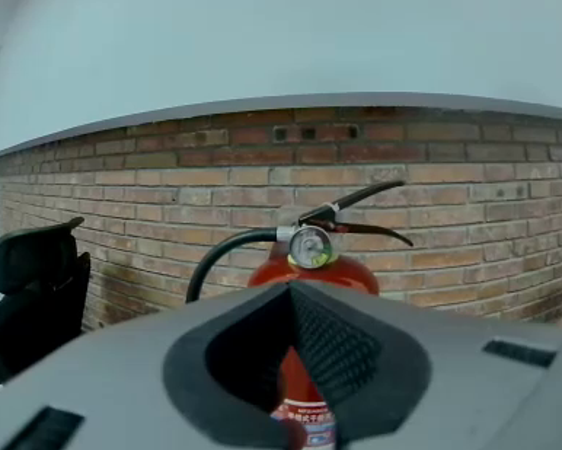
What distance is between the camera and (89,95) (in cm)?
49.0

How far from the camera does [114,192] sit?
27.69 inches

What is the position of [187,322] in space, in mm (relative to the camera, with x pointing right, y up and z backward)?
(-34, -37, -78)

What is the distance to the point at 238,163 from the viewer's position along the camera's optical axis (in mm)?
598

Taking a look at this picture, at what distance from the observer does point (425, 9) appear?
0.294m

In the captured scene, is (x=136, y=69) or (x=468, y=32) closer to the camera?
(x=468, y=32)

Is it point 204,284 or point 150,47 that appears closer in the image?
point 150,47

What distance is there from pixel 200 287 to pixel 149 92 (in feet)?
1.728

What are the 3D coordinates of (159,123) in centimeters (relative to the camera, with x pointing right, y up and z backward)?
(-40.9, 32.0, -62.1)

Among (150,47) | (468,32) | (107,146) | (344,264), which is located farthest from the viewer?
(107,146)

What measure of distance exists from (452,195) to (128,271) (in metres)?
1.084

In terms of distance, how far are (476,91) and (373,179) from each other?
1.094 feet

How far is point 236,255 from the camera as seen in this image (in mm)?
646

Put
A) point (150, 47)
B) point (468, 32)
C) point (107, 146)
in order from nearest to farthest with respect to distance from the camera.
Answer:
1. point (468, 32)
2. point (150, 47)
3. point (107, 146)

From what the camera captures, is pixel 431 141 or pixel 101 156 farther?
pixel 101 156

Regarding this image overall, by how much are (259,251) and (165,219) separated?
0.327 meters

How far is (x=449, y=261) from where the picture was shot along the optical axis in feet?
1.781

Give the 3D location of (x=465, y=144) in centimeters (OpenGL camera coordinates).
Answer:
(51.9, 19.8, -47.5)

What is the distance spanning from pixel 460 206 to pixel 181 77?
81.8 cm

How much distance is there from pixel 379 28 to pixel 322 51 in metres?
0.146

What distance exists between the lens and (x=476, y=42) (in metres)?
0.290

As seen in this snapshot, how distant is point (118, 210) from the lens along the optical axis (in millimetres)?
710

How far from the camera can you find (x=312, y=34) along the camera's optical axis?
0.359 meters
